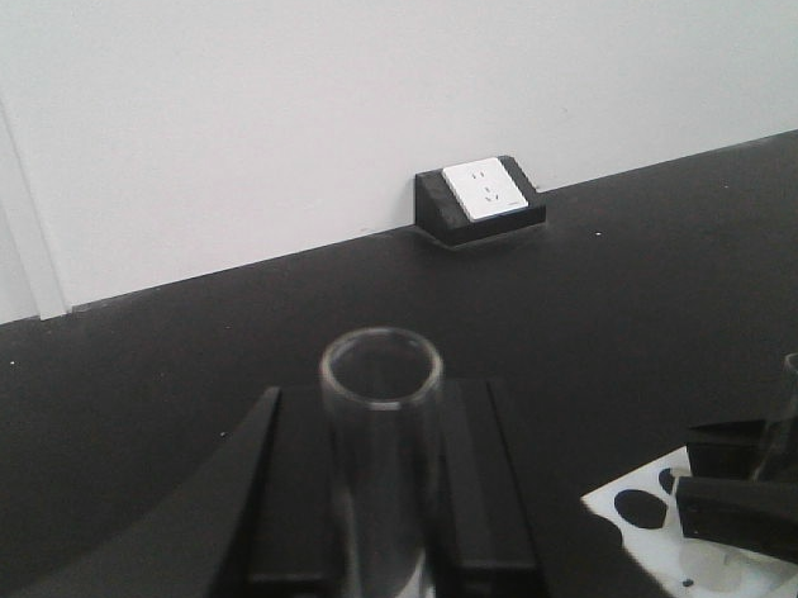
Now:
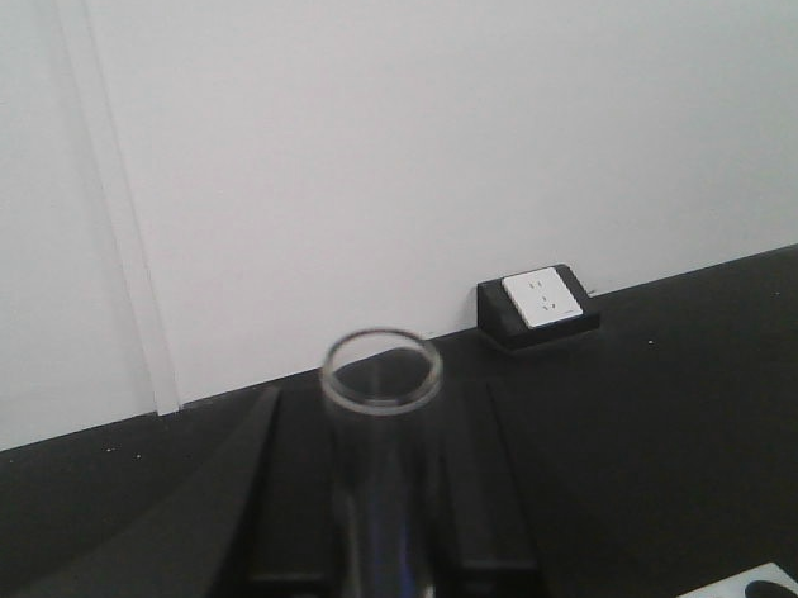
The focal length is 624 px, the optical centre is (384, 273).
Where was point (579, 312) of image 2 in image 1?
[524, 204]
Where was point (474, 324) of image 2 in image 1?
[411, 221]
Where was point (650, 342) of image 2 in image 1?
[597, 234]
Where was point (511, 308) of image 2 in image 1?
[451, 200]
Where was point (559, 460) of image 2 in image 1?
[501, 351]
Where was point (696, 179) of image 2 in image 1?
[649, 63]
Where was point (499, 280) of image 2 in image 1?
[439, 171]
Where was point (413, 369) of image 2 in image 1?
on the gripper
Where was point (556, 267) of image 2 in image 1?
[500, 158]
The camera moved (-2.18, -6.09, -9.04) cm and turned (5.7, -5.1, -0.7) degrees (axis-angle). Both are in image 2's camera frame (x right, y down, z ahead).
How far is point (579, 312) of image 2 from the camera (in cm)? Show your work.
In image 1: (524, 204)
Lens distortion: small
With the camera's turn undone = (524, 204) rotated by (-5.7, 5.1, 0.7) degrees = (583, 268)
Shift in y = 268 - 312 = -44 px
Pixels from centre = 268 - 273 = -5 px
Depth = (focal length · move down - pixels from centre · move ahead) / shift = (624 · (-6.09) - (-5) · (-9.04)) / (-44) = (-3800.16 - 45.2) / (-44) = -3845.36 / (-44) = 87.4 cm
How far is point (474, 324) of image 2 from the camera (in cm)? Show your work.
In image 1: (411, 221)
Lens distortion: small
With the camera's turn undone = (411, 221) rotated by (-5.7, 5.1, 0.7) degrees = (467, 284)
Shift in y = 284 - 324 = -40 px
Pixels from centre = 284 - 273 = 11 px
Depth = (focal length · move down - pixels from centre · move ahead) / shift = (624 · (-6.09) - 11 · (-9.04)) / (-40) = (-3800.16 - (-99.44)) / (-40) = -3700.72 / (-40) = 92.5 cm
